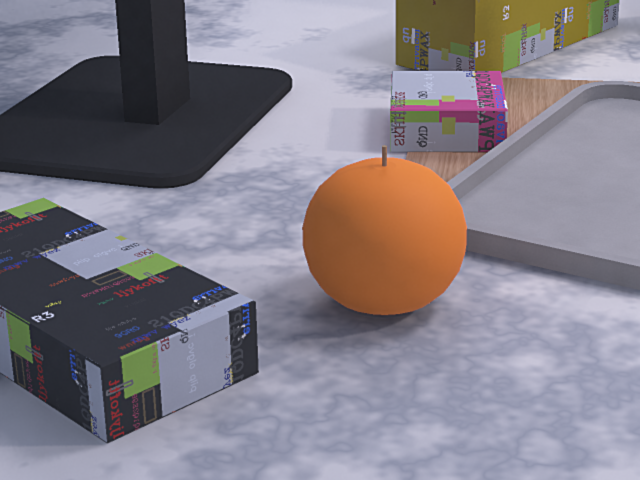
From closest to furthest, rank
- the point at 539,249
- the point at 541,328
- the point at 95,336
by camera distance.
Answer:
the point at 95,336 → the point at 541,328 → the point at 539,249

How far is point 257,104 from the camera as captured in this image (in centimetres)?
99.9

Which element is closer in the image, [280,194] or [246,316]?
[246,316]

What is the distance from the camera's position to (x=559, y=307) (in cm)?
73.8

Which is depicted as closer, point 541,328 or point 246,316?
point 246,316

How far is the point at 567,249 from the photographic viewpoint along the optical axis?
766 millimetres

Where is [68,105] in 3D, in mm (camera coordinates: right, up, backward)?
(-174, 93, -1005)

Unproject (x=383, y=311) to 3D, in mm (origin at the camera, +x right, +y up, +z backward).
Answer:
(31, -35, -713)

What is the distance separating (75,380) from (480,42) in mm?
515

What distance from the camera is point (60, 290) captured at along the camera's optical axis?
67.8 centimetres

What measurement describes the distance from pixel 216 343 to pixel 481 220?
0.750 ft

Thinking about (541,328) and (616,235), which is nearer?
(541,328)

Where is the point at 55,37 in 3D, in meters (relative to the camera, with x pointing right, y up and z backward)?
(-0.217, 0.166, -1.190)

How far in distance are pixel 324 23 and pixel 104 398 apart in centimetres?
65.1

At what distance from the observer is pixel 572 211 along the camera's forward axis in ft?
2.75

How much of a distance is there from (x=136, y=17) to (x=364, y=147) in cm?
17.0

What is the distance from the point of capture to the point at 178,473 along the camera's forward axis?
60.7cm

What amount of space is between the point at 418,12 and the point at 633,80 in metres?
0.17

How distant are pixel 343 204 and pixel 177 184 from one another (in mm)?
216

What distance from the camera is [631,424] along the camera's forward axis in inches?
25.02

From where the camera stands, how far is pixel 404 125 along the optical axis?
36.53 inches

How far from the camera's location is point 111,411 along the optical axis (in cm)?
62.4

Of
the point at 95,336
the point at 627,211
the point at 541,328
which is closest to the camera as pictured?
the point at 95,336
